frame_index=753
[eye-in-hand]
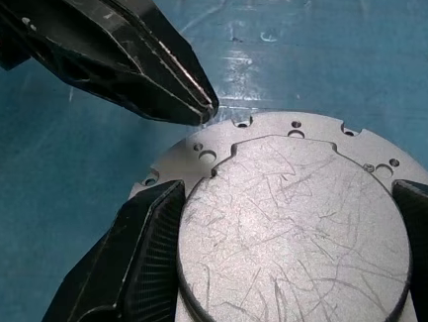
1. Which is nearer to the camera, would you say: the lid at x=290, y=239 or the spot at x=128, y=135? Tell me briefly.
Looks like the lid at x=290, y=239.
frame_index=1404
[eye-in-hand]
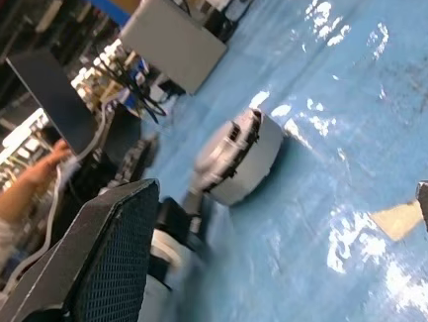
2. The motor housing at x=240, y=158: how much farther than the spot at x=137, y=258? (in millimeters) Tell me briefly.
Estimated 224 mm.
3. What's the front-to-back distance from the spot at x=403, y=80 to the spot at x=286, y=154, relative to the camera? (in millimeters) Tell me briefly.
Around 72 mm, I think.
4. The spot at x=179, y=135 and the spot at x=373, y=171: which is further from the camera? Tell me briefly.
The more distant is the spot at x=179, y=135.
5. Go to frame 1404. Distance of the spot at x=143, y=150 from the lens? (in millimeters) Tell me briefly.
I'd say 728 mm.
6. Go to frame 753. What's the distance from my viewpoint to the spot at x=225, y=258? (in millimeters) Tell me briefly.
Estimated at 81 mm.
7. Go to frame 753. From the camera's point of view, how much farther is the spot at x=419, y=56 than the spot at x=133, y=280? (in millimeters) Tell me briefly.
Around 129 mm deeper.
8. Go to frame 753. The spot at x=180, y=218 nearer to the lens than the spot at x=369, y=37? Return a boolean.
true
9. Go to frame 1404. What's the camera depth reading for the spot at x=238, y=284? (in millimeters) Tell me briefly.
Somewhere near 279 mm.
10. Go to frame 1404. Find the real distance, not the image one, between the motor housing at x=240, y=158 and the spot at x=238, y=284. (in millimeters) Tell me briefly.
Somewhere around 97 mm.
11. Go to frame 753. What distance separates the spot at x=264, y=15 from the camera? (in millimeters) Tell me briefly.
The camera is 213 mm from the spot at x=264, y=15.
